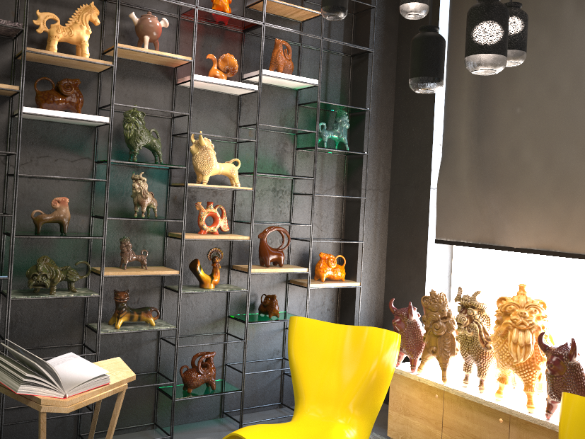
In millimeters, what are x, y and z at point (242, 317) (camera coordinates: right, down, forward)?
(-350, 682, 4395)

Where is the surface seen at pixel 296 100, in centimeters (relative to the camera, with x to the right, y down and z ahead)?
(3, -90, 469)

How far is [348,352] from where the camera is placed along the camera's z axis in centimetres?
346

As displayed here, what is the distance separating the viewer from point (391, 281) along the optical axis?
16.3 feet

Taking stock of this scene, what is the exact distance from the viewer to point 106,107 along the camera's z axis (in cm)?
388

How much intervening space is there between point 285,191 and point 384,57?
135cm

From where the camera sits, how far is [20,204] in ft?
11.9

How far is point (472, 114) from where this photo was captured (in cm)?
438

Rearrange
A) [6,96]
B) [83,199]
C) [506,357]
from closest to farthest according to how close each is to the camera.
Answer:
1. [506,357]
2. [6,96]
3. [83,199]

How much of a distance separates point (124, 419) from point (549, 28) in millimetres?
3657

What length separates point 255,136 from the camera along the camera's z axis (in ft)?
13.8

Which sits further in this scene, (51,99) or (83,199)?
(83,199)

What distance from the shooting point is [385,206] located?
197 inches

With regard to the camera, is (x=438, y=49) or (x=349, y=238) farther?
(x=349, y=238)

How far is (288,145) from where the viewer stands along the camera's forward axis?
4674mm

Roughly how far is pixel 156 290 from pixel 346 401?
1497 mm

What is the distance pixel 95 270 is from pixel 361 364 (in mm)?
1674

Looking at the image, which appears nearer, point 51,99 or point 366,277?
point 51,99

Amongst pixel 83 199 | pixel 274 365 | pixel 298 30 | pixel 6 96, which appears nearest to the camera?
pixel 6 96

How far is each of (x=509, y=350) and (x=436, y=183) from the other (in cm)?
174

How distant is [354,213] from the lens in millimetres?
4925

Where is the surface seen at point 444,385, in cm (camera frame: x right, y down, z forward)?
(88, 96, 367)

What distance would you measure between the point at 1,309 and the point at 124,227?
85cm
